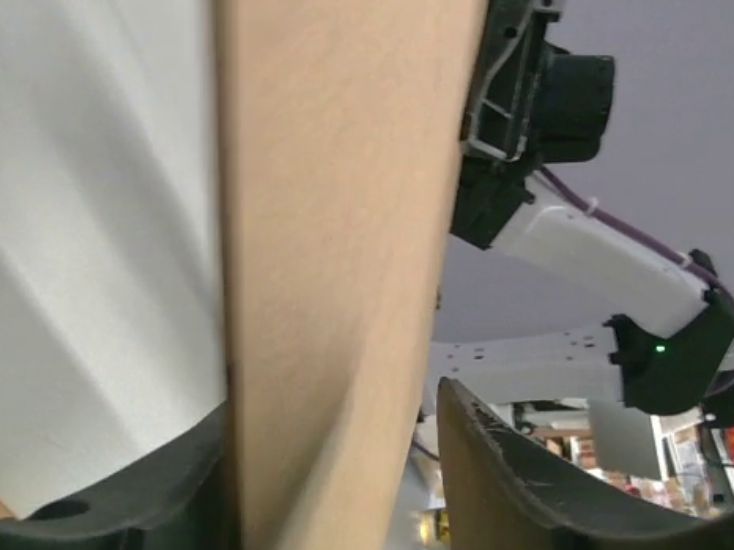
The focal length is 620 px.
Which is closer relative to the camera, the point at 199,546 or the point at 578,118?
the point at 199,546

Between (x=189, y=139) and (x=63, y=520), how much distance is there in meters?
0.563

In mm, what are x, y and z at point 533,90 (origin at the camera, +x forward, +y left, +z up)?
(368, -97, 108)

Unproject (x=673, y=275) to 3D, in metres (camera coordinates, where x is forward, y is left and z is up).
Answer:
(0.491, -0.242, 0.000)

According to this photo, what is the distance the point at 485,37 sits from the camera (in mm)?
340

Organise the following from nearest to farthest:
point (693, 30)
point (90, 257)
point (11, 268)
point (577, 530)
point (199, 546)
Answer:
point (577, 530), point (199, 546), point (11, 268), point (90, 257), point (693, 30)

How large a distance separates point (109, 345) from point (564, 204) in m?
0.355

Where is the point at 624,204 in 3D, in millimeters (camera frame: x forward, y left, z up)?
(835, -343, 95)

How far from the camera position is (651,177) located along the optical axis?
811 millimetres

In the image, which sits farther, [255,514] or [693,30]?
[693,30]

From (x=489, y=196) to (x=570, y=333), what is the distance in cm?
20.7

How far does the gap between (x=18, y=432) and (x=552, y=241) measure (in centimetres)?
39.2

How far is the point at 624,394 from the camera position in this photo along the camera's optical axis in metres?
0.554

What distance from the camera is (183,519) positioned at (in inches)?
2.93

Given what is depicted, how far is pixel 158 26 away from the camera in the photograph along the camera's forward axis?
574 millimetres

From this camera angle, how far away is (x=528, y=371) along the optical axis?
0.580 m

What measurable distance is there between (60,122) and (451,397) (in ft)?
1.338

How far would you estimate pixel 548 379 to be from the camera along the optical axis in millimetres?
578

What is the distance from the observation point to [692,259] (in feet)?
1.688

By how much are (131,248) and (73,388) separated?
4.96 inches

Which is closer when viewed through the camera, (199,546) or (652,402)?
(199,546)

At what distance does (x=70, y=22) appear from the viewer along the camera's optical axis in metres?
0.465

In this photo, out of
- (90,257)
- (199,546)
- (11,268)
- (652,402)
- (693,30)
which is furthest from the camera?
(693,30)
